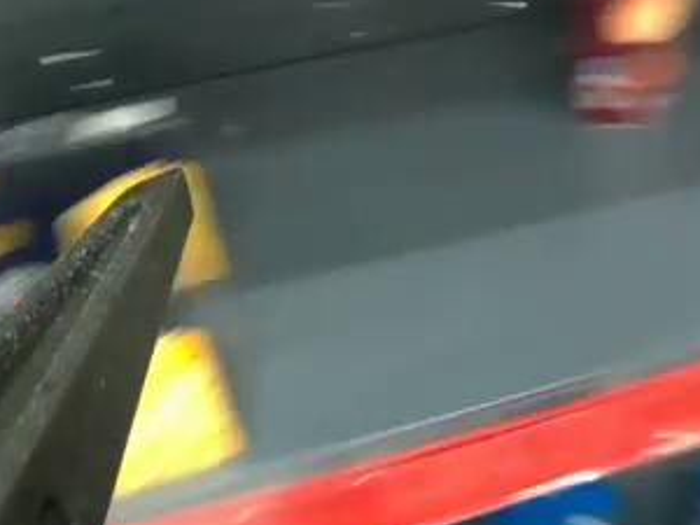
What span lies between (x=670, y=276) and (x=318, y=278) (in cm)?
20.0

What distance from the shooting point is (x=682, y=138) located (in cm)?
50.6

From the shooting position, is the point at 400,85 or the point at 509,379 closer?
the point at 509,379

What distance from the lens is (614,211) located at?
461 mm

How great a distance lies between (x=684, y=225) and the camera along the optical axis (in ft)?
1.462

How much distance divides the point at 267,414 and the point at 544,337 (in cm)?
14.7

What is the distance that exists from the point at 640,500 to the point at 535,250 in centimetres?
40.7

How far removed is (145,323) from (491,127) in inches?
17.99

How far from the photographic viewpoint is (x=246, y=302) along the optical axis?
0.441 meters

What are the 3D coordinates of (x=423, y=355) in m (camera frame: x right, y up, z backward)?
(0.039, -0.049, -0.398)

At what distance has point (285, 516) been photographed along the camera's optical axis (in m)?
0.373

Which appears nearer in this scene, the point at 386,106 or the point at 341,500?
the point at 341,500

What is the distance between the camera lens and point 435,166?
20.06 inches

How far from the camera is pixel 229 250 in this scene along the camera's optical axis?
1.554 ft

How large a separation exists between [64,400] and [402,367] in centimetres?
31.9

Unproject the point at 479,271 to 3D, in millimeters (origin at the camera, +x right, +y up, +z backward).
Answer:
(75, -6, -438)

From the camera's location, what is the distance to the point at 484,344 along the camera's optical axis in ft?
1.307

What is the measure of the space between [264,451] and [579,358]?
16.3 cm

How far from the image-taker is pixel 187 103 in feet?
1.876

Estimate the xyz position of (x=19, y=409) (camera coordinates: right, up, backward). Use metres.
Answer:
(-0.034, -0.015, -0.083)
